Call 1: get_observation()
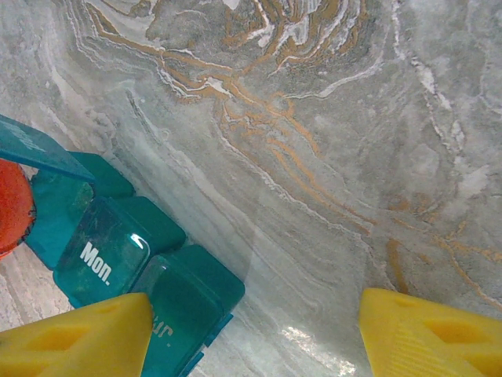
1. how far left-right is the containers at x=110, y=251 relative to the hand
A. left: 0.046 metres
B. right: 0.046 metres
A
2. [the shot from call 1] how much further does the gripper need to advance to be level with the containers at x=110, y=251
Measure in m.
0.010 metres.
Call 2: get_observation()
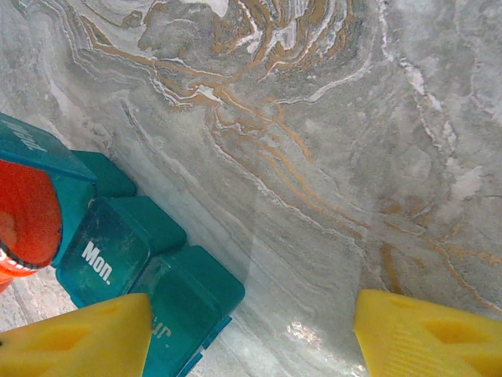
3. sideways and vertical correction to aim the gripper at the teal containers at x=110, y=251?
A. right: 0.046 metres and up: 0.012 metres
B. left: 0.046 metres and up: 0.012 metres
B
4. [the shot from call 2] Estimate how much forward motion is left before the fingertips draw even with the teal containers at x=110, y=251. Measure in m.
0.011 metres.
